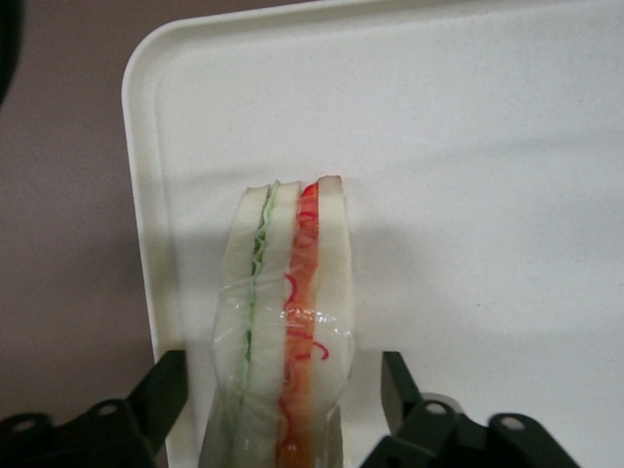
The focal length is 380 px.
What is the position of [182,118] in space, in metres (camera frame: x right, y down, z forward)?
(-0.066, -0.060, 0.188)

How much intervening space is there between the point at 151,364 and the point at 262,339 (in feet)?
0.357

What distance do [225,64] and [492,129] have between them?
0.131m

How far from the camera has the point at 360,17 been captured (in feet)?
0.572

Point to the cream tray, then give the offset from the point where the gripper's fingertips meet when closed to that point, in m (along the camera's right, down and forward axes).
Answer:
[468,146], offset (0.084, -0.096, 0.014)

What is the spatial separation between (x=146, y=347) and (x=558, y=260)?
215 mm

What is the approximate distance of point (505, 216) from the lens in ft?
0.587

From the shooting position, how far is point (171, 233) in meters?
0.194

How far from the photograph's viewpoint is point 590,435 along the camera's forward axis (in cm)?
18.6

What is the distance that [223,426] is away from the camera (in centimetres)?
11.6

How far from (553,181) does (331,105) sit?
0.110 m

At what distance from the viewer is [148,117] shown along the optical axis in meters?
0.187

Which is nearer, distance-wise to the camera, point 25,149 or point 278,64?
point 278,64

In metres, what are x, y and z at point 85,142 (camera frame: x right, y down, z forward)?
(-0.120, -0.051, 0.197)

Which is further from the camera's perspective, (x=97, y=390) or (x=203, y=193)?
(x=97, y=390)

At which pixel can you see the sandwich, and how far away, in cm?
(284, 323), 13.5 cm

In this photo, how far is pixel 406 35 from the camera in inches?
6.86

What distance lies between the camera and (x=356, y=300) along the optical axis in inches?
7.46
